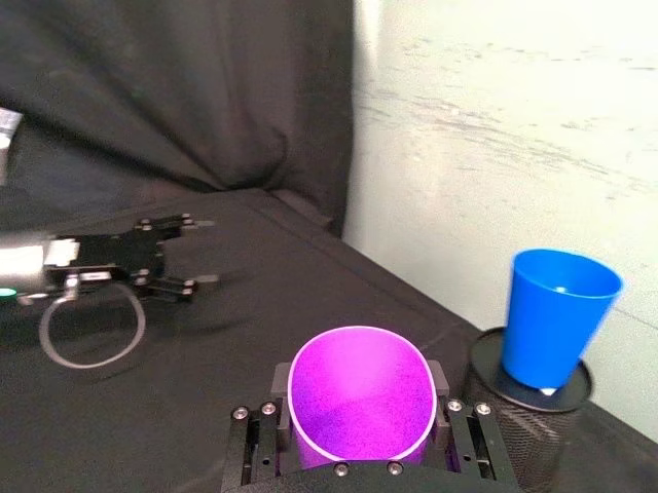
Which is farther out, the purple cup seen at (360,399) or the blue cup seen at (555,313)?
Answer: the blue cup
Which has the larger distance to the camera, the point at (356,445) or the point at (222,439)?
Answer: the point at (222,439)
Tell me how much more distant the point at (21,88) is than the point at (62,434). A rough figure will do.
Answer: about 0.25 m
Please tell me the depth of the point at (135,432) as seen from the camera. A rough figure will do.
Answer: about 0.35 m
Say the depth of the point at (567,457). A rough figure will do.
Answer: about 0.33 m
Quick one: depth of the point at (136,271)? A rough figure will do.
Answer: about 0.37 m
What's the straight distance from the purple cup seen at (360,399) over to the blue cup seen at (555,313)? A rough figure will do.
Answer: about 0.14 m
